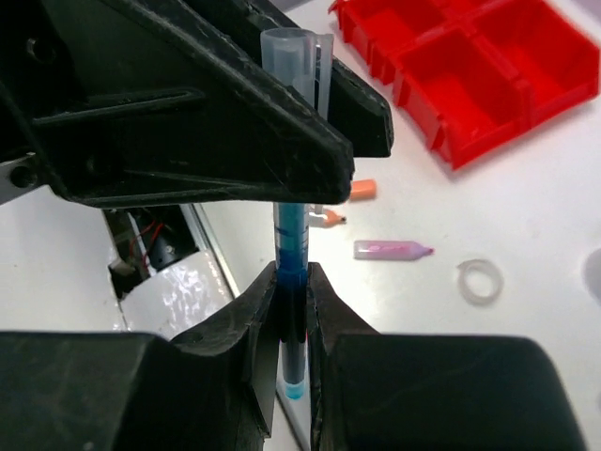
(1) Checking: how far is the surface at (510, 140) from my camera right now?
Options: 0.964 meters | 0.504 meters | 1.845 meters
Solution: 0.504 meters
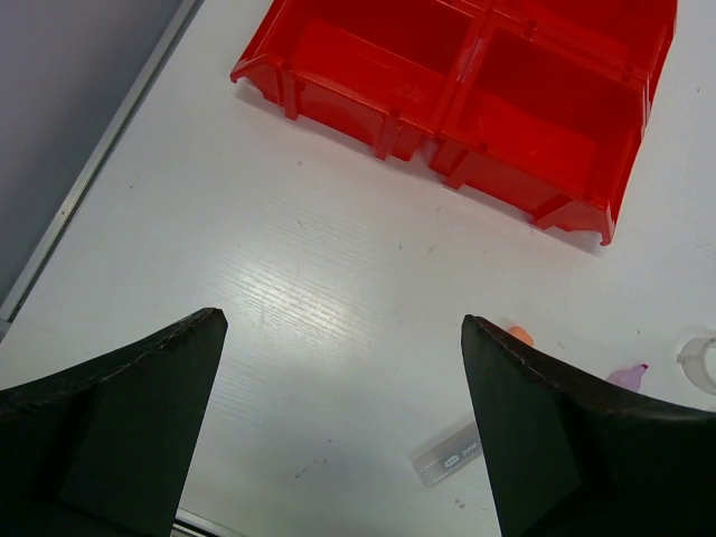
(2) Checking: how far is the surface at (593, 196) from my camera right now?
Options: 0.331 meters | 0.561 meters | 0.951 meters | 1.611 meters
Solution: 0.331 meters
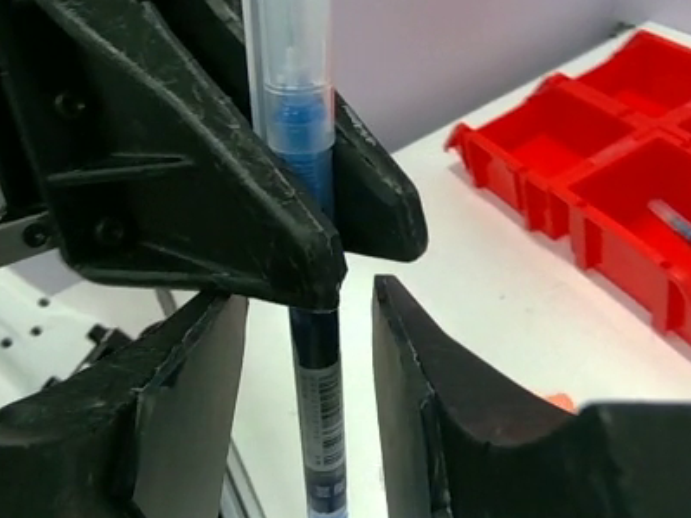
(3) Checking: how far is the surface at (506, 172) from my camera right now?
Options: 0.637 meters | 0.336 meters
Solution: 0.637 meters
